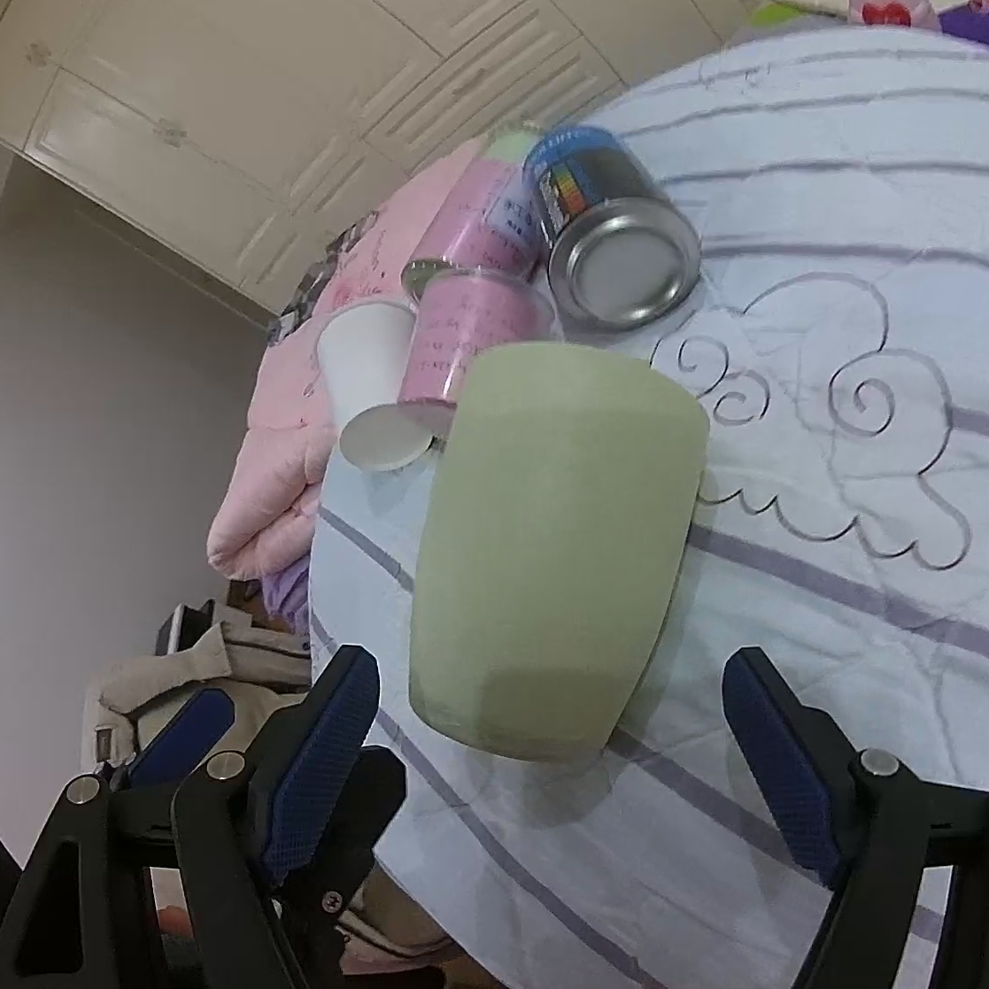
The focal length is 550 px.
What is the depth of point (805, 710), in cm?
8.6
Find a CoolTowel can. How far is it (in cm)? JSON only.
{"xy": [623, 263], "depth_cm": 19.8}
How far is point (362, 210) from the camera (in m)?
1.665
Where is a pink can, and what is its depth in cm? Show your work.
Location: (470, 312)
Edge pixels: (398, 395), (519, 278)
Apparent size = sqrt((519 - 398)**2 + (395 - 278)**2) = 168 px
Real size ~ 7.6 cm
Distance from the camera = focal length * real size / apparent size = 550 * 7.6 / 168 = 24.9 cm
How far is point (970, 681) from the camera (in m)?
0.099
